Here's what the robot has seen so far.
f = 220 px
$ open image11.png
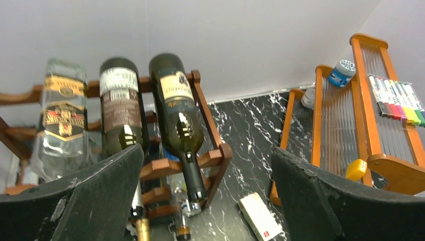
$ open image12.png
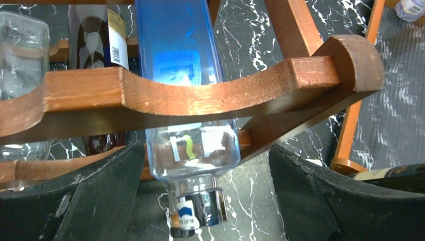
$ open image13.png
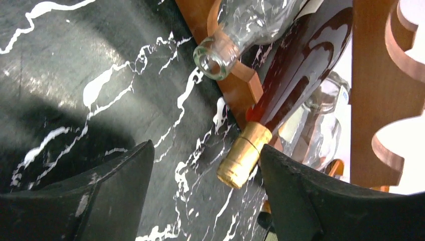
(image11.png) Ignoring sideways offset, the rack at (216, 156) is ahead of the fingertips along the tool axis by 10.9 centimetres.
